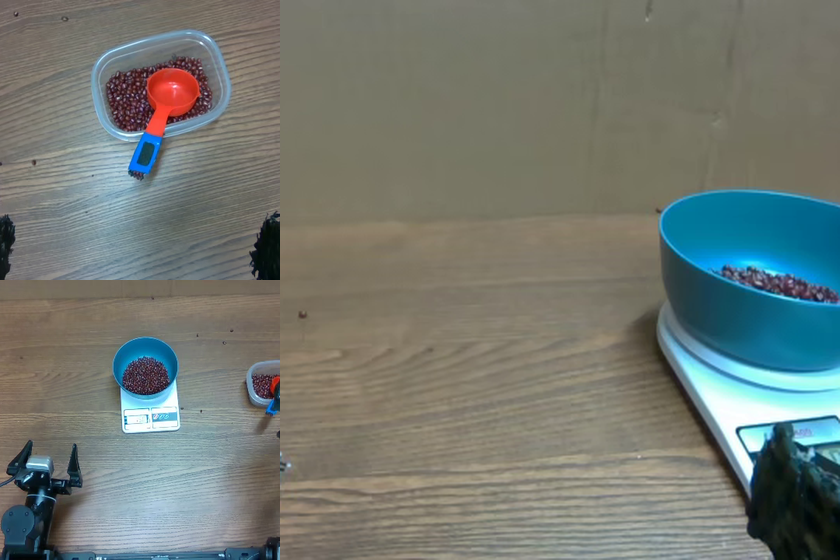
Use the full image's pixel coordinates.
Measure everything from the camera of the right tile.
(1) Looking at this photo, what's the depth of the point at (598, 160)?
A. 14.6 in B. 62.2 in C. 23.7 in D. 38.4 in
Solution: C. 23.7 in
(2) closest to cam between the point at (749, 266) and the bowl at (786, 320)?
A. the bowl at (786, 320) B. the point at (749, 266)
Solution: A. the bowl at (786, 320)
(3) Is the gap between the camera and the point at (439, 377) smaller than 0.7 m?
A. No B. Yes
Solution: B. Yes
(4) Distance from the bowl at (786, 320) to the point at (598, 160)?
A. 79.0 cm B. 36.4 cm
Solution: B. 36.4 cm
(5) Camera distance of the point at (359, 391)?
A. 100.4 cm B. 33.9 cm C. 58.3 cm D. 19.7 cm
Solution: B. 33.9 cm
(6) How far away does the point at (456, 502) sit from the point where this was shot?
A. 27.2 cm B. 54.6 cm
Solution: A. 27.2 cm
